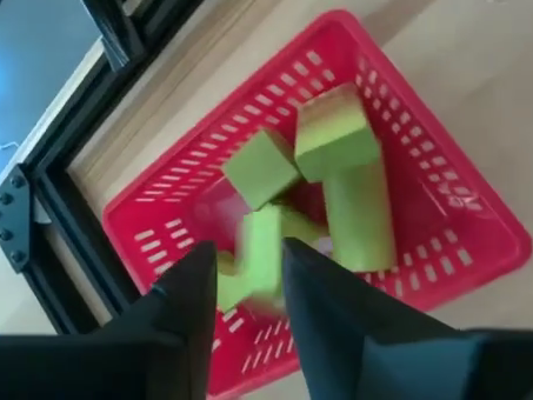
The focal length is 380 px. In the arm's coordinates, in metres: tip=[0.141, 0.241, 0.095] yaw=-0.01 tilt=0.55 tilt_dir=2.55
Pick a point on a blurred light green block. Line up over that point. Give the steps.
Blurred light green block: pixel (259, 253)
Where the gripper would land: (326, 217)
Error right in the image ≈ -0.024 m
Error up in the image ≈ -0.014 m
Image right, in the arm's axes = (cos(yaw), sin(yaw)) = (cos(-0.01), sin(-0.01)) = (1.000, -0.010)
Image up, in the arm's axes = (-sin(yaw), cos(yaw)) = (0.010, 1.000)
Move = error right × image right + error up × image up = -0.024 × (1.000, -0.010) + (-0.014) × (0.010, 1.000) = (-0.024, -0.014) m
New position = tip + move = (0.141, 0.241) + (-0.024, -0.014) = (0.117, 0.227) m
Length of the move = √((-0.024)² + (-0.014)²) = 0.028 m
Lined up before moving (within 0.02 m)? 0.028 ≥ 0.02, so no
